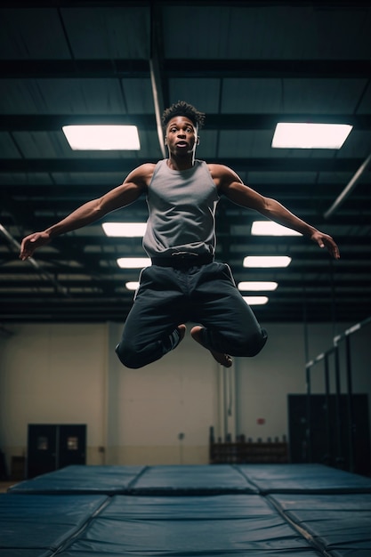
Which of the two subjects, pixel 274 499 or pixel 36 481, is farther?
pixel 36 481

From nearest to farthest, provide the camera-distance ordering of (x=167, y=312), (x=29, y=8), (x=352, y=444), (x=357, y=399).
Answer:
1. (x=167, y=312)
2. (x=29, y=8)
3. (x=352, y=444)
4. (x=357, y=399)

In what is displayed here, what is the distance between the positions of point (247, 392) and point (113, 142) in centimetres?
1036

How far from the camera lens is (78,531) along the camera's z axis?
4.24 m

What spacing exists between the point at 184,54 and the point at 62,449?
38.6 ft

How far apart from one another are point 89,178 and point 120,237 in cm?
174

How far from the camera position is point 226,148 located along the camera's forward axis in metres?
7.43

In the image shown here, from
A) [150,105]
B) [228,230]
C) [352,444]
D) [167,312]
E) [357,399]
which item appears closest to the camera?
[167,312]

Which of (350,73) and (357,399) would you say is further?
(357,399)

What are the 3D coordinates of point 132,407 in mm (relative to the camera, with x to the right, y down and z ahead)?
(-1323, 3185, 15344)

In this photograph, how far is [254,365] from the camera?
15.7 metres

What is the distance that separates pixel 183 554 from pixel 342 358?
1368cm

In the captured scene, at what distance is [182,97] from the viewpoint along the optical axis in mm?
6309

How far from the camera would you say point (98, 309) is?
580 inches

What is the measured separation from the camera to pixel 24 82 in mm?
6012

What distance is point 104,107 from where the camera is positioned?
6.45 metres

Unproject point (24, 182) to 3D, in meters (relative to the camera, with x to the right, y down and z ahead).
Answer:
(-2.24, -1.33, 8.61)

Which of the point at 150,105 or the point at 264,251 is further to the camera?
the point at 264,251

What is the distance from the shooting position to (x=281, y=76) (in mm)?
5688

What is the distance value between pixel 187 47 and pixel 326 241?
127 inches

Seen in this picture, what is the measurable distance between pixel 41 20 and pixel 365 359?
12.7 meters

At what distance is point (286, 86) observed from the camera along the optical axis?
6.12 meters

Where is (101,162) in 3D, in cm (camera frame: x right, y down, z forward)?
(-100, -140, 744)
